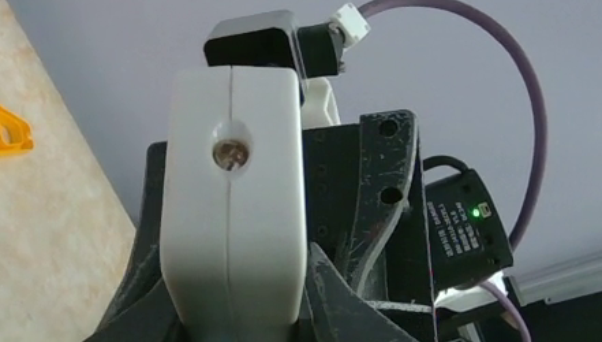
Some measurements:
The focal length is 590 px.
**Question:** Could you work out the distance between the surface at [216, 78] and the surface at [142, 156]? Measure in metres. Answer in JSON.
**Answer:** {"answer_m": 0.811}

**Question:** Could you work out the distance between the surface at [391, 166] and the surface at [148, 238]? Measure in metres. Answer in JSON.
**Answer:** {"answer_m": 0.097}

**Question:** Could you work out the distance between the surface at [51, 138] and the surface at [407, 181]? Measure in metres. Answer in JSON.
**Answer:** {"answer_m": 0.608}

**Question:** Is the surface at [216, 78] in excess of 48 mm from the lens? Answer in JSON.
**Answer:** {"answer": true}

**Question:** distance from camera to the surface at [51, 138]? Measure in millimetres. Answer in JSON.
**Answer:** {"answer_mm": 713}

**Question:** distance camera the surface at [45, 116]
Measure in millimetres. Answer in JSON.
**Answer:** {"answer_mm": 721}

